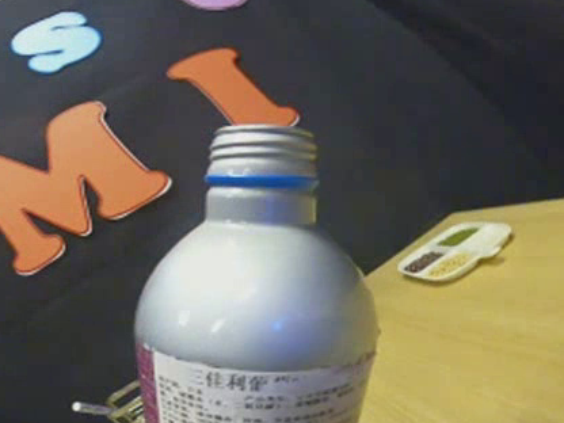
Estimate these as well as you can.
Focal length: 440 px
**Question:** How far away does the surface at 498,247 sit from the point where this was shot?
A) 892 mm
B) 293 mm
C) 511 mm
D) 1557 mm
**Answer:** C

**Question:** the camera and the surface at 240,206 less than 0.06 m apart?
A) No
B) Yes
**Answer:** A

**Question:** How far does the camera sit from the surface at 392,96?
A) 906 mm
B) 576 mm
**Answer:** A

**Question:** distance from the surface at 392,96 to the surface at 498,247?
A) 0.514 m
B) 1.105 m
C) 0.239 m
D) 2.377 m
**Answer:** A

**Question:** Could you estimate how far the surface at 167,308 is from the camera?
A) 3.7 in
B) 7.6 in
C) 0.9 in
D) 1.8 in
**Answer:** A

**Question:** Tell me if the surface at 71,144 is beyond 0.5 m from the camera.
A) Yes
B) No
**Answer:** A

